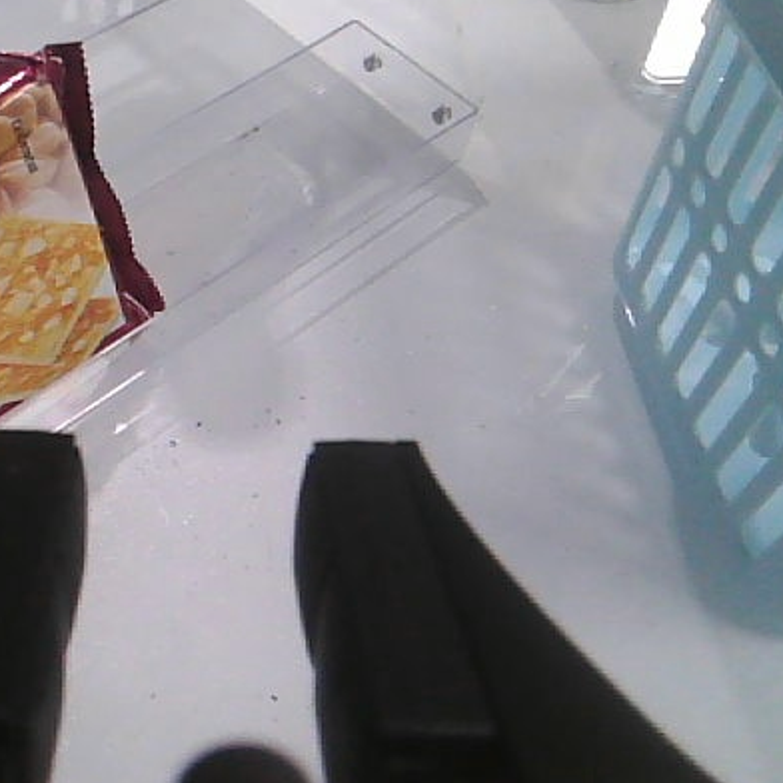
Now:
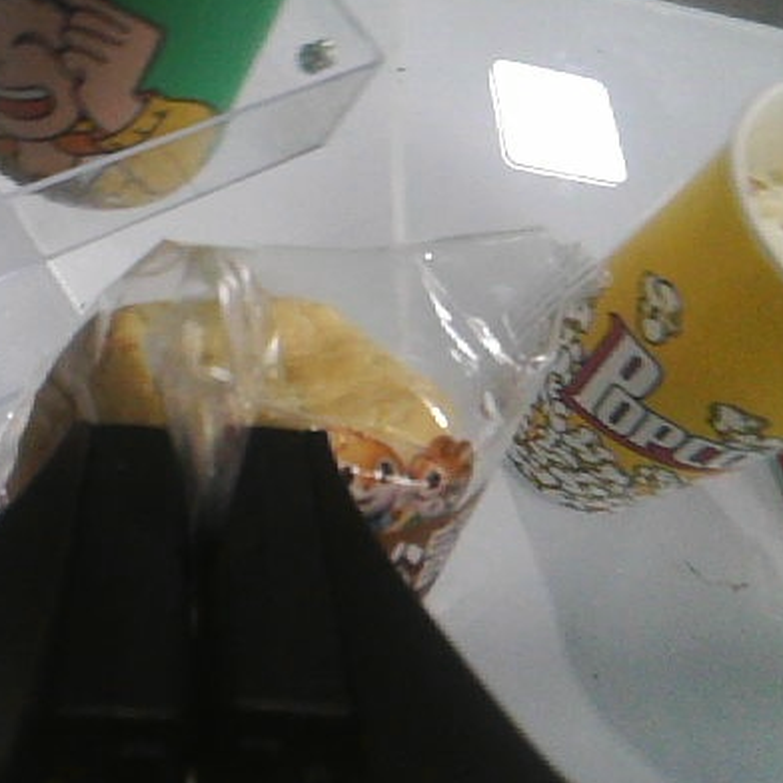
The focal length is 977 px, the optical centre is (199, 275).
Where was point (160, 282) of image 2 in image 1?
out of view
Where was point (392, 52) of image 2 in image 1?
out of view
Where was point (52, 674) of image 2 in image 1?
on the gripper
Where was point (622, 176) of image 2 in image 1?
out of view
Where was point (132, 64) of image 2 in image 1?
out of view
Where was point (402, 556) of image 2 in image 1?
out of view
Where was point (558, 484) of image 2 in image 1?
out of view
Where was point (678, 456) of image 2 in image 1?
out of view
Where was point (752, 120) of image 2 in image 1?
out of view
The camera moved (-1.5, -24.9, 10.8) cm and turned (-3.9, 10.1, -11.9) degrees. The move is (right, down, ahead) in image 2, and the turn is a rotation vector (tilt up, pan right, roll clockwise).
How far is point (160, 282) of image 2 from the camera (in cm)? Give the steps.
In image 1: out of view, so can't triangulate
Depth ≈ 15.0 cm
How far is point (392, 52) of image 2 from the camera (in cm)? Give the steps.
In image 1: out of view, so can't triangulate
Depth ≈ 56.5 cm
